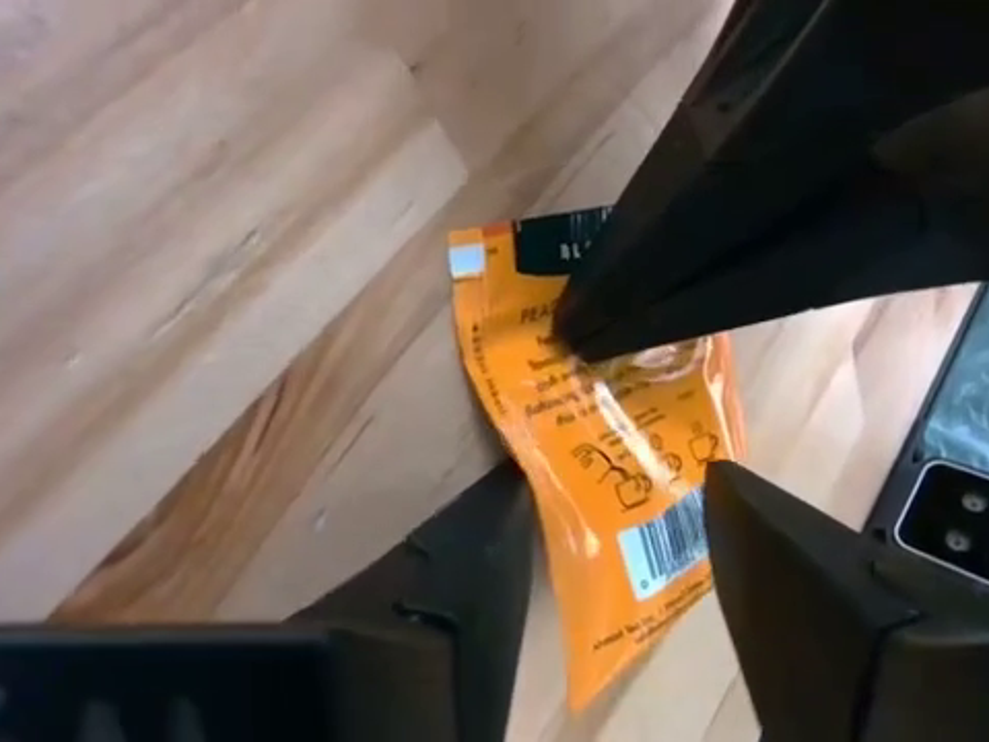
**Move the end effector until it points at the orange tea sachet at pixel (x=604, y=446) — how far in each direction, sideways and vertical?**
left by 0.5 centimeters and up by 0.7 centimeters

